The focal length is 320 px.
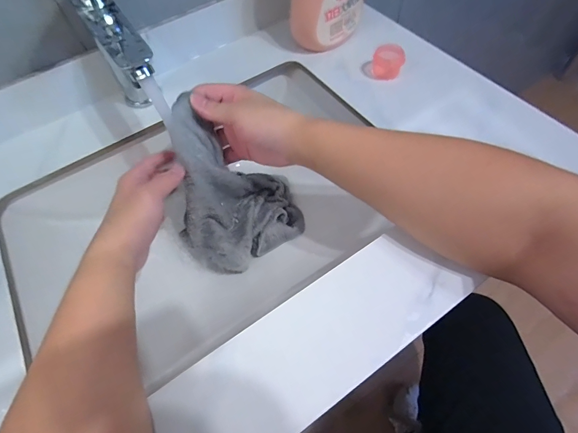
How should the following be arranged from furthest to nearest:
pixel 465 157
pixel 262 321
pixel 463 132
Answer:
1. pixel 463 132
2. pixel 262 321
3. pixel 465 157

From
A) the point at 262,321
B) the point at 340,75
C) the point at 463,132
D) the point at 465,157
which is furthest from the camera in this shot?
the point at 340,75

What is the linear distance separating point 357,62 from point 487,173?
0.943ft

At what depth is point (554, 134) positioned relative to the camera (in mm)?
394

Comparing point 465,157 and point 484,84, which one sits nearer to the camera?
point 465,157

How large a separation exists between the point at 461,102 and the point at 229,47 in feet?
1.167

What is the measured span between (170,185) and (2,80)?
0.874 ft

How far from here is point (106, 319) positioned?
259mm

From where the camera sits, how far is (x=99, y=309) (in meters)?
0.260

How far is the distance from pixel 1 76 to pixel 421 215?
51.1 cm

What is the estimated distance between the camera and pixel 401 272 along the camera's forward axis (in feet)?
1.018

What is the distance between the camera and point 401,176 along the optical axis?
0.292m

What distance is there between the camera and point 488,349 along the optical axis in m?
0.592

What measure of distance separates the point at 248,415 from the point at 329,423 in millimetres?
787

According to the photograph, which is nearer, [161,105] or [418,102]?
[161,105]

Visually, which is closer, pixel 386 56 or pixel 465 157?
pixel 465 157

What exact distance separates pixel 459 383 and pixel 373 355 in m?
0.429

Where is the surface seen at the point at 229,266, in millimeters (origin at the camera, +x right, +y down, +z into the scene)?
(-79, 66, 428)

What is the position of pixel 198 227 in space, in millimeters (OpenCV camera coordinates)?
(-120, 14, 427)

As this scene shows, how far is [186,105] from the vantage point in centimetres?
34.6

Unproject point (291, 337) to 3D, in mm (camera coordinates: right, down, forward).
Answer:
(3, 111, 297)

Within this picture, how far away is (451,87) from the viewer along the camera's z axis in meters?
0.433

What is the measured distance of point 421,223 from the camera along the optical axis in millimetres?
292
